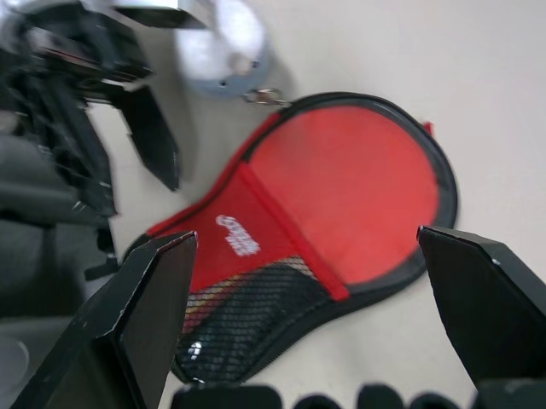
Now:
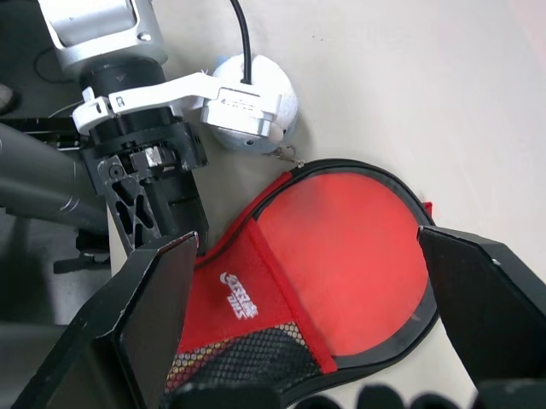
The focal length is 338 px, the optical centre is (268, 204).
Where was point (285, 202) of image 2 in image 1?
[274, 141]
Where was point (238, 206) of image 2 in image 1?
[229, 155]
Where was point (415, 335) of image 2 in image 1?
hidden
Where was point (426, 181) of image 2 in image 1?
[423, 107]
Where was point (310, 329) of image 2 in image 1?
[316, 260]
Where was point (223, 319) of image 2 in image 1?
[225, 259]
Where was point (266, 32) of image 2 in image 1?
out of view
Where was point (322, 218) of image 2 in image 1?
[315, 153]
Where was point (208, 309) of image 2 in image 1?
[209, 251]
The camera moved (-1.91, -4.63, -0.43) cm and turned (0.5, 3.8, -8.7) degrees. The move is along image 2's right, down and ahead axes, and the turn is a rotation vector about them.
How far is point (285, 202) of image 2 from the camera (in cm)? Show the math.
Same point in image 1: (274, 141)
Lens distortion: small
With the camera's turn undone = (274, 141) rotated by (-0.5, -3.8, 8.7) degrees = (261, 144)
Shift in y = 144 - 202 = -58 px
Pixels from centre = 144 - 204 = -60 px
Depth = (focal length * move down - pixels from centre * move ahead) / shift = (338 * (-4.63) - (-60) * (-0.43)) / (-58) = (-1564.94 - 25.8) / (-58) = -1590.74 / (-58) = 27.4 cm
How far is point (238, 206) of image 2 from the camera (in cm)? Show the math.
Same point in image 1: (229, 155)
Lens distortion: small
With the camera's turn undone = (229, 155) rotated by (-0.5, -3.8, 8.7) degrees = (214, 150)
Shift in y = 150 - 206 = -56 px
Pixels from centre = 150 - 204 = -54 px
Depth = (focal length * move down - pixels from centre * move ahead) / shift = (338 * (-4.63) - (-54) * (-0.43)) / (-56) = (-1564.94 - 23.22) / (-56) = -1588.16 / (-56) = 28.4 cm
